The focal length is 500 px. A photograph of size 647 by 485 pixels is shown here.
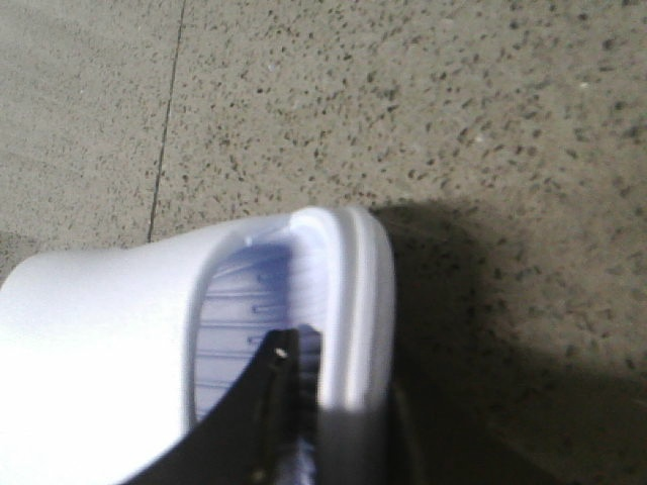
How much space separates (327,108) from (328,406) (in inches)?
4.20

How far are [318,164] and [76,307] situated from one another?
0.269 feet

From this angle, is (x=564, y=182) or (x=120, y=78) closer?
(x=564, y=182)

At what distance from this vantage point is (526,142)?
0.400 feet

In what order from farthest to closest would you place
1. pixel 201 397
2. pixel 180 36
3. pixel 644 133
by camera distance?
pixel 180 36, pixel 201 397, pixel 644 133

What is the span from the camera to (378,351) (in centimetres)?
9.5

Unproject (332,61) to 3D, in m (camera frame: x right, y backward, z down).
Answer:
(0.004, -0.170, -0.058)

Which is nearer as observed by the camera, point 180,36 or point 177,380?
point 177,380

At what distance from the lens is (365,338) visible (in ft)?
0.303

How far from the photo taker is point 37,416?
12.4 centimetres

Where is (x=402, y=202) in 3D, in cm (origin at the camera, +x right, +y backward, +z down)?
(2.3, -13.9, -0.8)

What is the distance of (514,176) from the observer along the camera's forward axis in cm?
12.2

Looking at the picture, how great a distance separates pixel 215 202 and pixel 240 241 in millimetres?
69

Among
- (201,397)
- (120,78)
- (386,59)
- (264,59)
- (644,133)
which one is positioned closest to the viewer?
(644,133)

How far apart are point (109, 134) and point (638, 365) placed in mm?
246

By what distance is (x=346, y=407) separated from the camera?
0.087 meters

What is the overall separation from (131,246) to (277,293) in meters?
0.116

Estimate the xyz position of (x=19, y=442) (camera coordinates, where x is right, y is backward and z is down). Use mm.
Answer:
(-76, -127, 54)

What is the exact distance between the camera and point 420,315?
0.128 metres

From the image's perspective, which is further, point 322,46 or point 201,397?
point 322,46

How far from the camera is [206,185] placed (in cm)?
19.8

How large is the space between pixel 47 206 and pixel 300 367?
23.6 cm

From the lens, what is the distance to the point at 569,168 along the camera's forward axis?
11.4 centimetres
